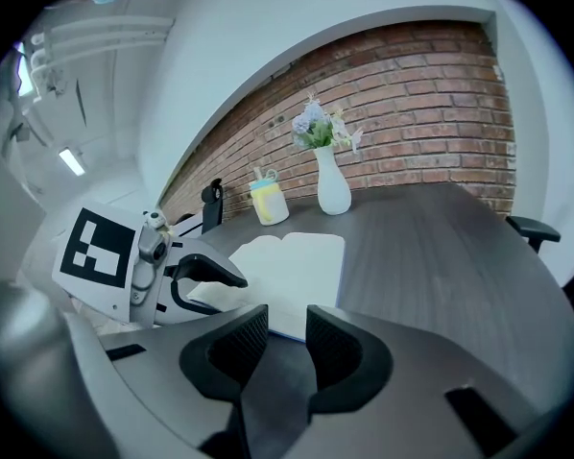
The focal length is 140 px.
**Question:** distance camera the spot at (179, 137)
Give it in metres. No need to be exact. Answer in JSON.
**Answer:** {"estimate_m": 0.99}

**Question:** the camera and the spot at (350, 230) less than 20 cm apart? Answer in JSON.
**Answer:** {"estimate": false}

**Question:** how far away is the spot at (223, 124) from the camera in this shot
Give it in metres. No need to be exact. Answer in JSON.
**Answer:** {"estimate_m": 0.84}

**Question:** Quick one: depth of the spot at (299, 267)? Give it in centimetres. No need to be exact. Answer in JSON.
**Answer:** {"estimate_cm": 24}

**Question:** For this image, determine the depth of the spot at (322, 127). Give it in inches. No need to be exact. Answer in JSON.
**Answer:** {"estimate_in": 12}

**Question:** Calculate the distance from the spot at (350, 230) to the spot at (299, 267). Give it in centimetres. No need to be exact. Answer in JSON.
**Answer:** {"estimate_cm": 16}

